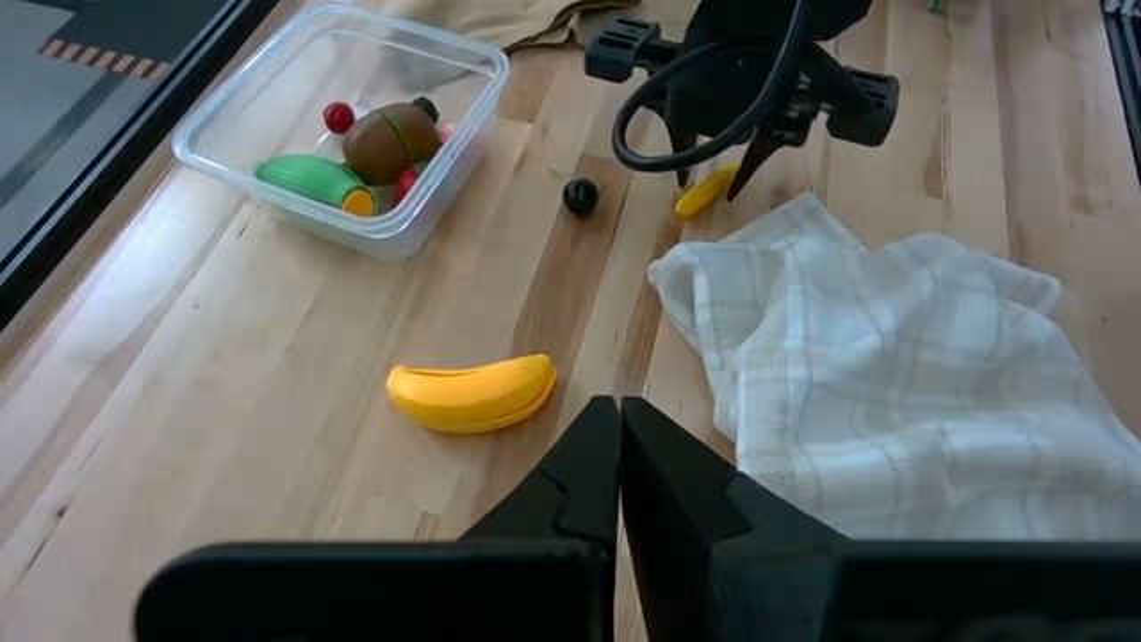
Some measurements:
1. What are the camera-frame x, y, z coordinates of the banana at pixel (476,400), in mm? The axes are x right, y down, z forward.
(-53, 40, 315)
